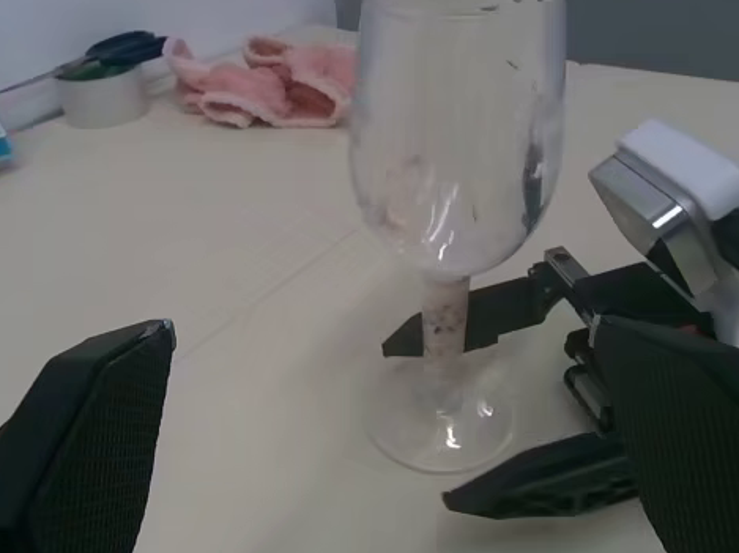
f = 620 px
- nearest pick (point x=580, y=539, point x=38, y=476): Point x=38, y=476.
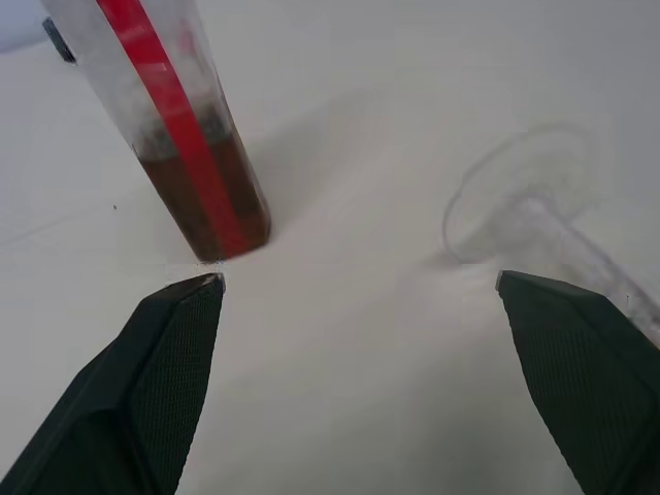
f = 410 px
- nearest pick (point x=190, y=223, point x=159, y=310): Point x=159, y=310.
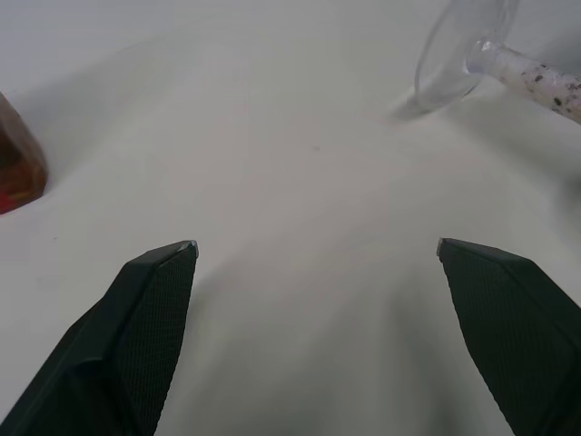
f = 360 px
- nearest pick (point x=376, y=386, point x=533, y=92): Point x=376, y=386.
